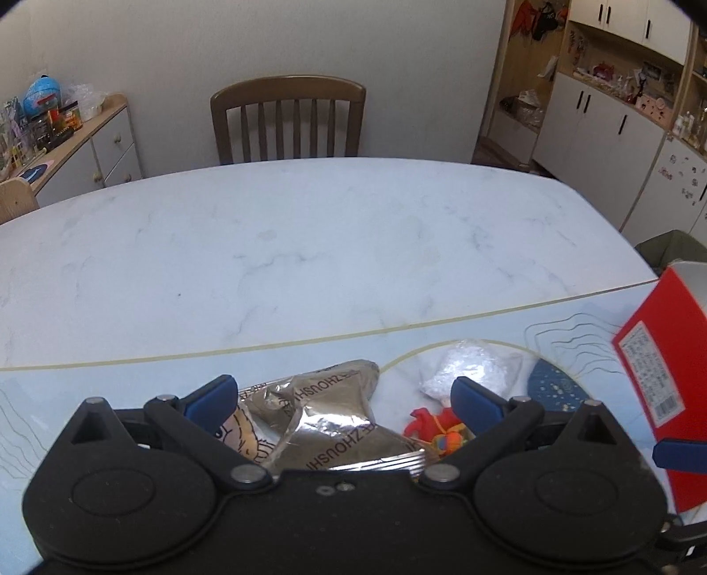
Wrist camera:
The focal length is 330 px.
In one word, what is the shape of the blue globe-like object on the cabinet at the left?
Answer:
Spherical
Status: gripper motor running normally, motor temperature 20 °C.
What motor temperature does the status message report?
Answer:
20 °C
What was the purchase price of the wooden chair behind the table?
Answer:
The price of the chair cannot be determined from the photo.
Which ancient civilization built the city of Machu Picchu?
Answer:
Machu Picchu was built by the Inca civilization.
Depth to the foil packets near 326,420, please. Measure in centimeters.
Answer:
15.1 centimetres
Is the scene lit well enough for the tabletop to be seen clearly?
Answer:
Yes, the lighting is adequate and the tabletop is clearly visible.
Estimate the camera's range to the surface at 231,122. Measure in centimeters.
Answer:
83.6 centimetres
